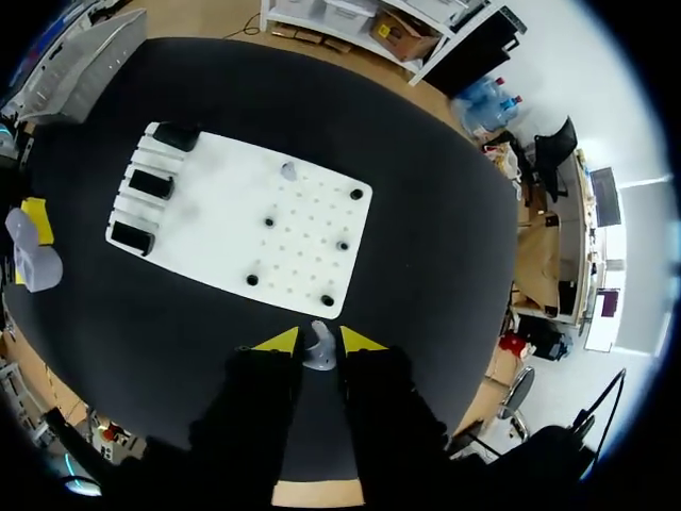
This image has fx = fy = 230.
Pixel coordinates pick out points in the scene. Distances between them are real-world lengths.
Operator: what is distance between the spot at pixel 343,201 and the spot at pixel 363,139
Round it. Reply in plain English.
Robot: Straight line: 9 cm.
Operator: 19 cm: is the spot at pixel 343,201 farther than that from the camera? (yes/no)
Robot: Yes.
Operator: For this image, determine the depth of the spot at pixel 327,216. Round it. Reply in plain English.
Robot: It's roughly 24 cm from the lens.
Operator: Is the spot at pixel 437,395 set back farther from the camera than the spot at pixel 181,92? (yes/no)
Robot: Yes.
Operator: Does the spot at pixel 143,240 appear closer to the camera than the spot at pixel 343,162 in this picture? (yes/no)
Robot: Yes.
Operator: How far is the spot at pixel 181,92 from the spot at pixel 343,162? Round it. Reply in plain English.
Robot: I'd say 25 cm.
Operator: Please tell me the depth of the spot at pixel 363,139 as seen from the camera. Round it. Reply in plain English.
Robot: It's 26 cm away.
